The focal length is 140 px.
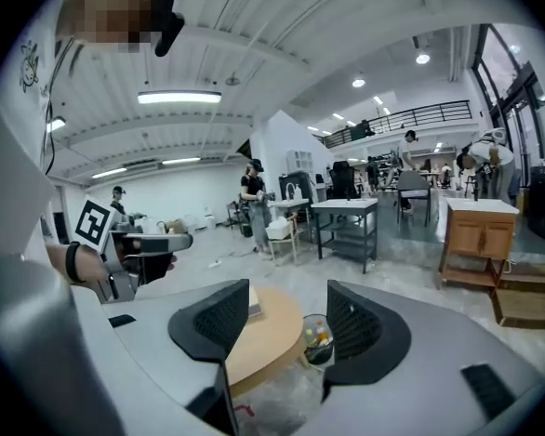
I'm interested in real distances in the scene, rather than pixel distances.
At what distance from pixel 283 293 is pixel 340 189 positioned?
8.308ft

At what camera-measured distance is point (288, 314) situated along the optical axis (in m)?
0.598

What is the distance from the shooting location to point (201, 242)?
370.3 centimetres

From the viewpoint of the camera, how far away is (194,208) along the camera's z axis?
5108 millimetres

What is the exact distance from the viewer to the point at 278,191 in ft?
9.956

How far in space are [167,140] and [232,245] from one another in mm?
3266

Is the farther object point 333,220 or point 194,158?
point 194,158

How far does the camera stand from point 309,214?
268.5 cm

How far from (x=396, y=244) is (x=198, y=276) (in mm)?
2720

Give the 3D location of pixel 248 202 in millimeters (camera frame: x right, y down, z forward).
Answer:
(-346, -229, 2029)

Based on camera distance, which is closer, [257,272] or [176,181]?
[257,272]

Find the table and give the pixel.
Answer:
(267, 336)

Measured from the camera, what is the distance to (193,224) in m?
5.037

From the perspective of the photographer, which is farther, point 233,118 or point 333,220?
point 233,118

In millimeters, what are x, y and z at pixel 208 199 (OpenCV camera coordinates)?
(-2558, -732, 5391)

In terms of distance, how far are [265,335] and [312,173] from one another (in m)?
4.733

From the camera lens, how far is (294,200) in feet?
7.853

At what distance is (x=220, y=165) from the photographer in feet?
17.737
